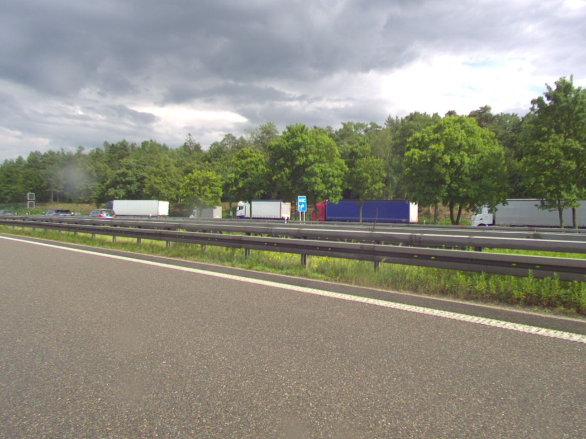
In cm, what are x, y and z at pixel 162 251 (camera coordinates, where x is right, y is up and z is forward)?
(-386, -90, 1381)

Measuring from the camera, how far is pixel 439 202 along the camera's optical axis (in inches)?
1481

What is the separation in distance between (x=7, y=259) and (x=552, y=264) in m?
13.9

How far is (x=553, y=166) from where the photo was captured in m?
32.8

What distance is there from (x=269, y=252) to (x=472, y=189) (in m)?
30.2

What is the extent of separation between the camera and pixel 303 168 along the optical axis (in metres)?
49.8

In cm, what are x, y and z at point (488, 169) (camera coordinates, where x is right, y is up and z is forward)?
(1665, 409, 3722)

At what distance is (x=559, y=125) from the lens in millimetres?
32147

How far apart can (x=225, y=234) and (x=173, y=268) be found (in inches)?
133

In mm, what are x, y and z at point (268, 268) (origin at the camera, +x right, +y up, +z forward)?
(-538, -1049, 10082)

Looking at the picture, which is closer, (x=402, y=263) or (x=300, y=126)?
(x=402, y=263)

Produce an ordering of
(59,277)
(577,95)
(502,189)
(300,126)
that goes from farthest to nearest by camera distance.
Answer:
(300,126)
(502,189)
(577,95)
(59,277)

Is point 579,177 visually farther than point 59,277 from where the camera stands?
Yes

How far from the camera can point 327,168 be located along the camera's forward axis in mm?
47953

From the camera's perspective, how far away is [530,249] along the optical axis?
6495 mm

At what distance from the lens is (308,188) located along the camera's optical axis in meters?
49.9

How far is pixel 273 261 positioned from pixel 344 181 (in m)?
41.3

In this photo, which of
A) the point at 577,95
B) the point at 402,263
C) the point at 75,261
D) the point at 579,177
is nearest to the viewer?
the point at 402,263

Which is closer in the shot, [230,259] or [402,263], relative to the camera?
[402,263]

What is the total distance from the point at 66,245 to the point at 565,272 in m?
17.3

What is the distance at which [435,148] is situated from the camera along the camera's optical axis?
117ft

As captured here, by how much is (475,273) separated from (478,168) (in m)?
31.8

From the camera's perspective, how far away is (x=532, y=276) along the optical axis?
6196 millimetres
